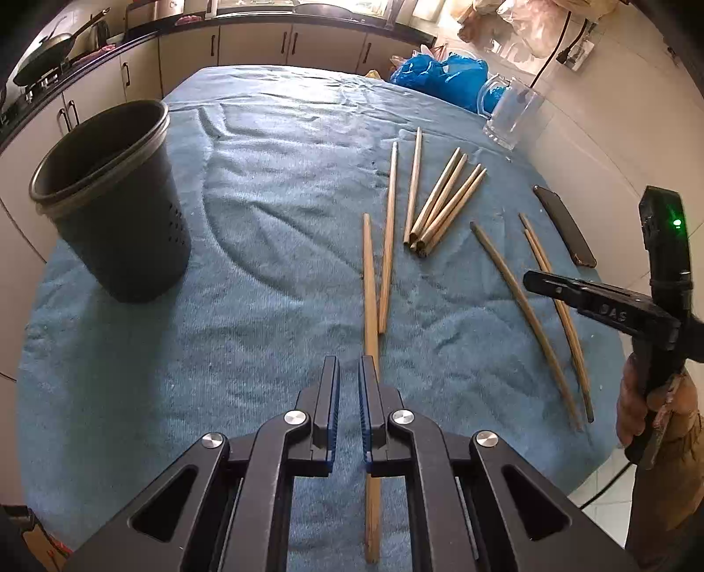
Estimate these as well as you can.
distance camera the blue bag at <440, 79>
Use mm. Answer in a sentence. In this image, the depth of the blue bag at <440, 79> is roughly 562 millimeters.
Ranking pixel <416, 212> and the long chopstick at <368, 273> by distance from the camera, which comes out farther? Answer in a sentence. When pixel <416, 212> and the long chopstick at <368, 273> are compared by camera distance, the farther is pixel <416, 212>.
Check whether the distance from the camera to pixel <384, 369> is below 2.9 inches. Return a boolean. false
